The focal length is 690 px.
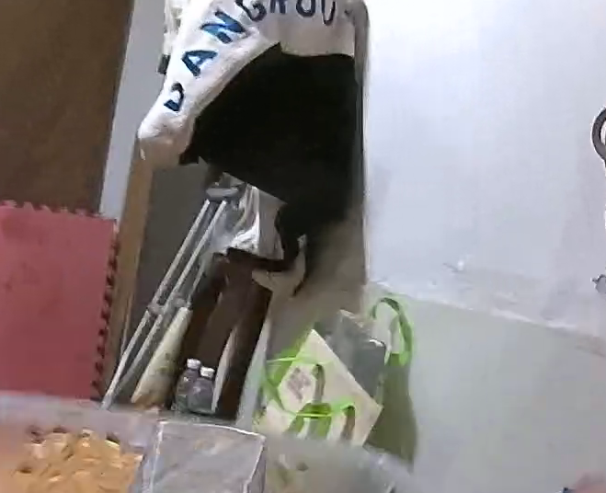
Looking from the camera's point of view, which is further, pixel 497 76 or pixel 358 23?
pixel 358 23

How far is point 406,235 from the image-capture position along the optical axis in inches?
53.00

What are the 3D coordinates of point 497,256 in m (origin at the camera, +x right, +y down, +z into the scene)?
(0.328, 0.005, 1.124)

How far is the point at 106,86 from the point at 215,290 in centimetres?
140.2

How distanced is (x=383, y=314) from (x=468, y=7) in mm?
634

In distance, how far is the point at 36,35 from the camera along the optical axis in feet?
8.936

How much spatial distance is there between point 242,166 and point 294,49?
1.052 ft

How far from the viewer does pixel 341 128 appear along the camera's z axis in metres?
1.521

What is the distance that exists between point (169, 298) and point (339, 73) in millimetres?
879

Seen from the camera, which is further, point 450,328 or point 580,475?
point 450,328

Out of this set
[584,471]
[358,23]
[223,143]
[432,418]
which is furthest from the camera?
[358,23]

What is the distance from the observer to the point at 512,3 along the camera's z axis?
117.3 cm

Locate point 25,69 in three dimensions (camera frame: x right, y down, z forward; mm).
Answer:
(-1135, -804, 2707)

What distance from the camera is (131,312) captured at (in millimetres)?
2669

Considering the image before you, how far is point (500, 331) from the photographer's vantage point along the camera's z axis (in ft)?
3.534

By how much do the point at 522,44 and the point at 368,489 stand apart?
3.101ft

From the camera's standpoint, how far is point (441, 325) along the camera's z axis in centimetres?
120.7

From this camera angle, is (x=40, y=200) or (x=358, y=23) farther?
(x=40, y=200)

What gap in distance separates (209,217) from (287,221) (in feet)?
1.997

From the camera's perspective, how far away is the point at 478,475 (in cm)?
104.7

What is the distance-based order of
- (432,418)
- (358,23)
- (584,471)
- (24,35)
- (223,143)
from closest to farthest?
1. (584,471)
2. (432,418)
3. (223,143)
4. (358,23)
5. (24,35)

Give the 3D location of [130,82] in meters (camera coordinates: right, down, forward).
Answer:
(-0.733, -0.752, 2.937)

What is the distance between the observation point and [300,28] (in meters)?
1.507
